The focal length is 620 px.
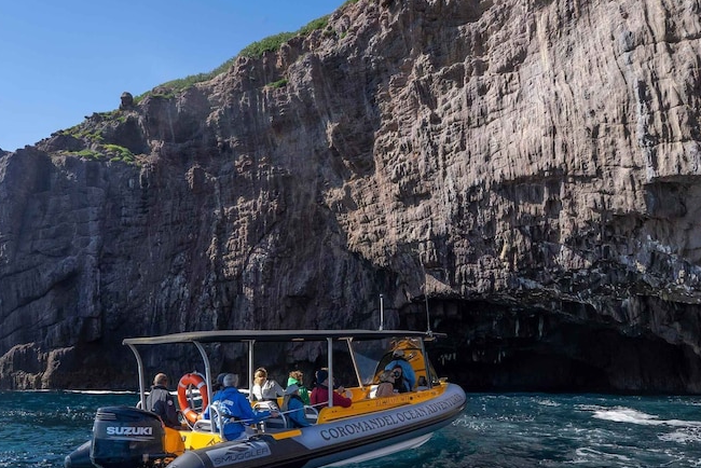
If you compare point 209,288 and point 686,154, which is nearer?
point 686,154

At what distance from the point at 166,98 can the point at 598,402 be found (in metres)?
30.7

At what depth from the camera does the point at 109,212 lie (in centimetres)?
3813

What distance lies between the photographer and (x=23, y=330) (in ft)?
122

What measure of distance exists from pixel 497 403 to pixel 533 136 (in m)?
9.97

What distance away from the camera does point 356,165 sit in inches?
1219

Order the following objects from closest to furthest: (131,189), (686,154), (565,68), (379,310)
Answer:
(686,154) → (565,68) → (379,310) → (131,189)

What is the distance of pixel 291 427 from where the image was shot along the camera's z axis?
11191 millimetres

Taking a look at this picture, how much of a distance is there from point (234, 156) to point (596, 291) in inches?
832

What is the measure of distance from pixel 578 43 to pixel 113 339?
1150 inches

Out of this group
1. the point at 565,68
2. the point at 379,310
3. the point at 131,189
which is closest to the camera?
the point at 565,68

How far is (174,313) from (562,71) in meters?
24.1

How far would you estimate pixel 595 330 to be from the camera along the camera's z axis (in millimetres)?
30213

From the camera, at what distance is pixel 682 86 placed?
61.1ft

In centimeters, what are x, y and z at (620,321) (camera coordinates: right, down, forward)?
(1090, 355, 2486)

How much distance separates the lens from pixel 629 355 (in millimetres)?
30058

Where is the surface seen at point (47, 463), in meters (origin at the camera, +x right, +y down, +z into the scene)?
(-6.10, 4.62, 12.46)

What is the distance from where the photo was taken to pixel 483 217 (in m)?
25.3

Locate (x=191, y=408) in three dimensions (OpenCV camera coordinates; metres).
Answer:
(-3.06, 3.35, 11.89)

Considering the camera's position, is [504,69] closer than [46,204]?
Yes

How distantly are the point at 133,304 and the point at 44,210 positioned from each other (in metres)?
9.03

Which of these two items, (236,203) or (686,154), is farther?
(236,203)

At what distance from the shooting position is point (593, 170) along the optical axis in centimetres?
2104
